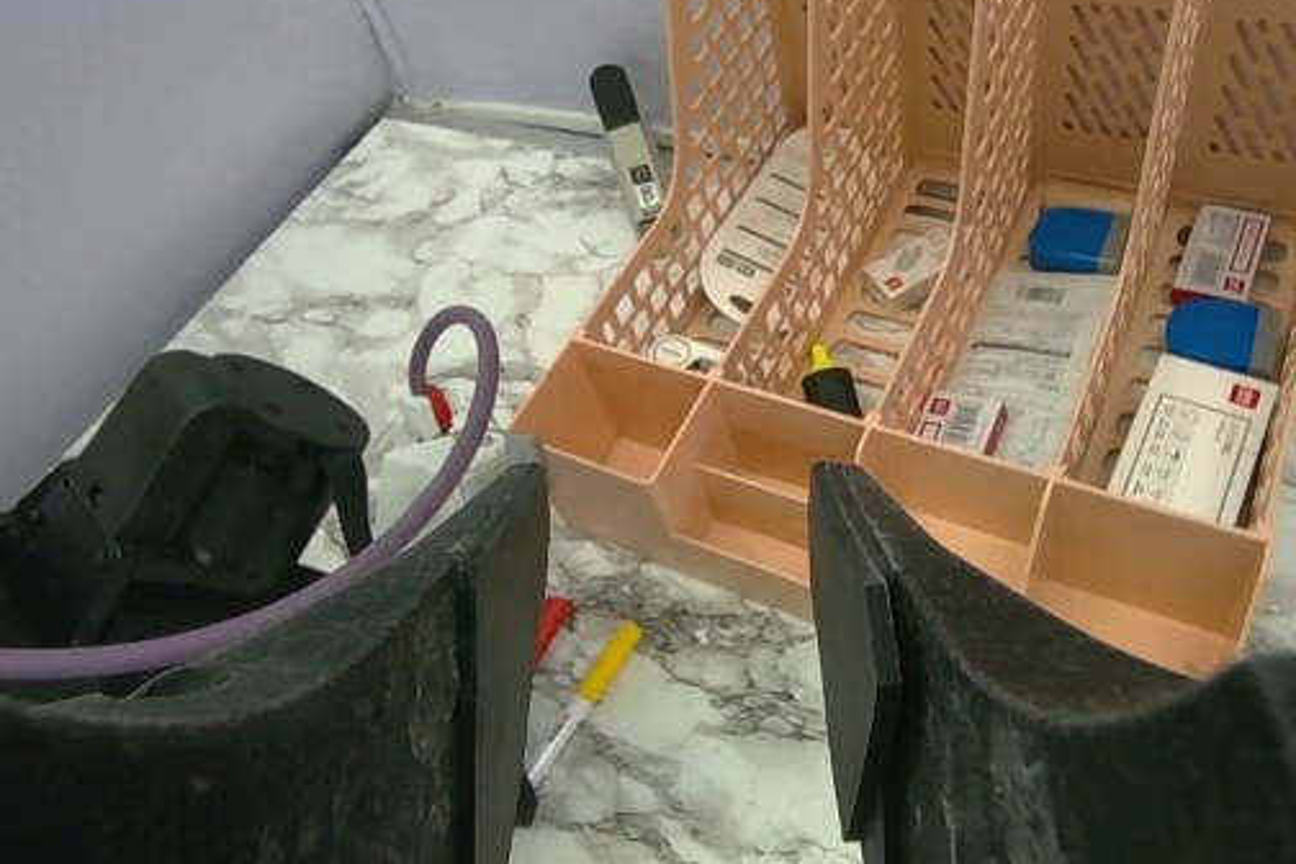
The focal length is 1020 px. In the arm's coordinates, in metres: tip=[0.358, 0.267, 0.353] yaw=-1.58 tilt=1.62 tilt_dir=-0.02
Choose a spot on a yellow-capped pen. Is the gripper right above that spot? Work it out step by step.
Yellow-capped pen: at (626, 641)
Where the gripper would land: below the image
Gap right in the image ≈ -0.101 m
Gap up in the image ≈ 0.142 m
Image right, in the arm's axes = (cos(yaw), sin(yaw)) = (cos(-1.58), sin(-1.58)) = (-0.009, -1.000)
Image up, in the arm's axes = (-sin(yaw), cos(yaw)) = (1.000, -0.009)
Move = gap right × image right + gap up × image up = -0.101 × (-0.009, -1.000) + 0.142 × (1.000, -0.009) = (0.143, 0.100) m
Target = tip + move = (0.358, 0.267) + (0.143, 0.100) = (0.501, 0.367) m
Distance to move = √(0.143² + 0.100²) = 0.174 m
Lined up (within 0.02 m)? 0.174 ≥ 0.02, so no
